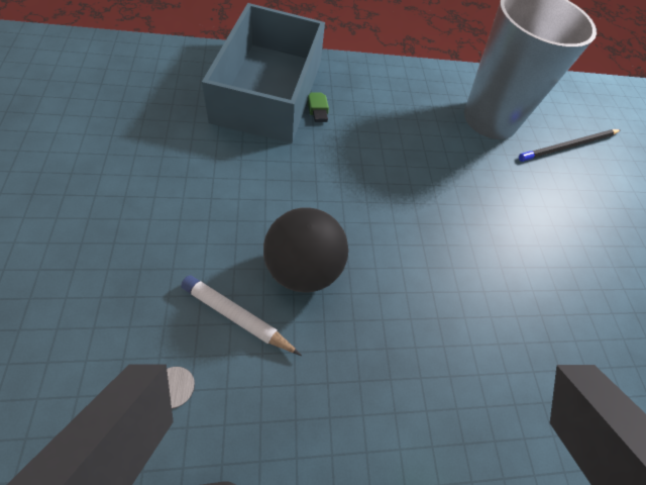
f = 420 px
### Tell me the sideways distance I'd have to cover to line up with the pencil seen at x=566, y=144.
Maybe 0.206 m right.

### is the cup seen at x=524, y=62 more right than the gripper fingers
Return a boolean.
true

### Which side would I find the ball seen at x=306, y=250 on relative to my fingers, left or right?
Left.

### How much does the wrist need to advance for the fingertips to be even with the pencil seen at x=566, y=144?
Approximately 0.326 m.

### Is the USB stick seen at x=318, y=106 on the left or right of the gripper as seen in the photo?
It's left for the USB stick seen at x=318, y=106.

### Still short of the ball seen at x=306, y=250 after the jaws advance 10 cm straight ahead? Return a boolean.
true

